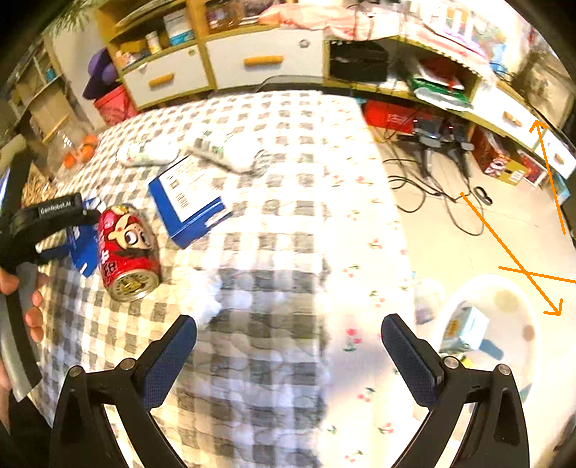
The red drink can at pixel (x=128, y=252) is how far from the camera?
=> Around 140 mm.
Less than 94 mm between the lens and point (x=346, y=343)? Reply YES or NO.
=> NO
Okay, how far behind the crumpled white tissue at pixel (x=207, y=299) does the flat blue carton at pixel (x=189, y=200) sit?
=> The gap is 29 mm.
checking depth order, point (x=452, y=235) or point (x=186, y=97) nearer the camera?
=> The closer one is point (x=452, y=235).
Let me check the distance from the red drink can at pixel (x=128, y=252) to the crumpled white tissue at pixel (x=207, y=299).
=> Straight line: 76 mm.
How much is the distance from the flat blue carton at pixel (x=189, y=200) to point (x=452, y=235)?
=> The distance is about 654 mm.
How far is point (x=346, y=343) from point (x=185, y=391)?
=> Around 127 mm.
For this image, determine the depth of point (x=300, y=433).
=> Roughly 115 mm from the viewpoint.
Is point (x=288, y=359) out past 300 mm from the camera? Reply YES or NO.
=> NO
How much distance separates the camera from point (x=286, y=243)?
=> Roughly 178 mm from the viewpoint.
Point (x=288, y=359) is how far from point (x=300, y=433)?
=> The distance is about 57 mm.
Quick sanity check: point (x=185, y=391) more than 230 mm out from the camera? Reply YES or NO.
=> NO
